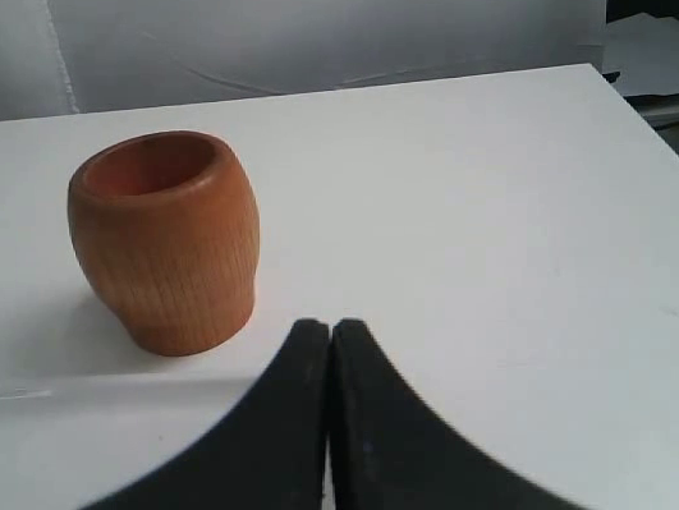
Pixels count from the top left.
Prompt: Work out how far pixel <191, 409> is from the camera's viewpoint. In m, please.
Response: 0.346m

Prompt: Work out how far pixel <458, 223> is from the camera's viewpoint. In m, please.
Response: 0.473m

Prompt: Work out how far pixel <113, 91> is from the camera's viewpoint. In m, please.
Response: 0.782m

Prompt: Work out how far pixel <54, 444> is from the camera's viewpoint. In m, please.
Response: 0.337m

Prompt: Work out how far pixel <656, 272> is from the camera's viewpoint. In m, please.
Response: 0.411m

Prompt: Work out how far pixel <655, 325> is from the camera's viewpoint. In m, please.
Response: 0.375m

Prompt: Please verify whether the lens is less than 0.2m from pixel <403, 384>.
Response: yes

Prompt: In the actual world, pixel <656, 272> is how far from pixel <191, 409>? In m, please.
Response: 0.298m

